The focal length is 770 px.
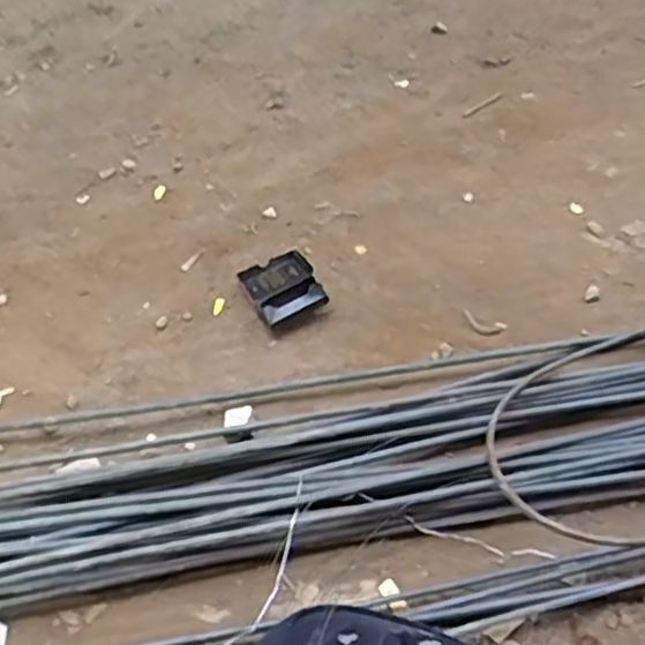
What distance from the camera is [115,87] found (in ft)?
4.878

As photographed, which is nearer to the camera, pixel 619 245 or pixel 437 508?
pixel 437 508

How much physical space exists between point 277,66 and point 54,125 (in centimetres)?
42.2

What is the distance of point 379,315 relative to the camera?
1037 mm

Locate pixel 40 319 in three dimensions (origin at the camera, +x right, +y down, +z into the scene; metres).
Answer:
(-0.384, -0.007, 1.100)

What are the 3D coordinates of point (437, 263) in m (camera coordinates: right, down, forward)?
(0.161, -0.082, 1.068)

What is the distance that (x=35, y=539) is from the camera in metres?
0.836

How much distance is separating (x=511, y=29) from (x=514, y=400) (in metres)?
0.901

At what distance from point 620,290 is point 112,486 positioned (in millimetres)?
657

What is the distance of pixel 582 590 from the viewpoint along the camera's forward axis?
75.3cm

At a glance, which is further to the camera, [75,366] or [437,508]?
[75,366]

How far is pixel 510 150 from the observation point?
1209mm

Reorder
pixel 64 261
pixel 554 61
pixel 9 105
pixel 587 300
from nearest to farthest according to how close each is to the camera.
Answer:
1. pixel 587 300
2. pixel 64 261
3. pixel 554 61
4. pixel 9 105

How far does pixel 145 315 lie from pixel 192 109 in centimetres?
48.9

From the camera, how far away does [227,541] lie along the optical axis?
806 mm

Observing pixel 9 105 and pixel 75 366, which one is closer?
pixel 75 366

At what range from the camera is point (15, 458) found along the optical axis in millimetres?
940

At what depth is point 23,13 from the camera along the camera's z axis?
1.747 meters

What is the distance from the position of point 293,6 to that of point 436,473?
1.212 metres

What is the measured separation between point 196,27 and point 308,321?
922 mm

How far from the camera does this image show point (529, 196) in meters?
1.136

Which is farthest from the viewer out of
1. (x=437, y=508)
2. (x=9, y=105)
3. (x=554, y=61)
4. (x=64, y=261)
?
(x=9, y=105)

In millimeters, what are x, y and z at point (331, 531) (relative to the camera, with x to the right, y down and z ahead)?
(11, 214, 824)
